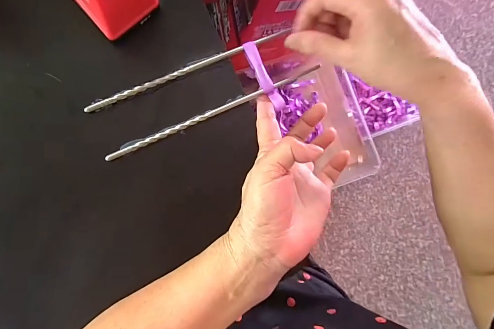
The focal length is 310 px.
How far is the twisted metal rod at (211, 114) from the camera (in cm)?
29.3
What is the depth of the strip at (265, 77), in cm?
29.7
